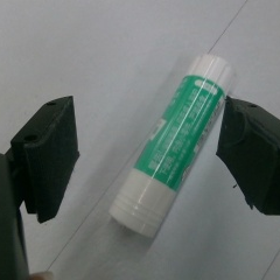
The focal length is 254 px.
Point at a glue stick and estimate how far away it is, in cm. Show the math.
Position in the image: (173, 143)
Edge pixels: (129, 227), (220, 59)
Span in pixels = √((220 - 129)² + (227 - 59)²) = 191 px
Physical span ≈ 9.4 cm
Distance = focal length · physical span / span in pixels = 254 · 9.4 / 191 = 12.5 cm
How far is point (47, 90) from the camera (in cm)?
15.5
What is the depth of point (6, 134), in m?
0.150
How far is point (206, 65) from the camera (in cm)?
12.8
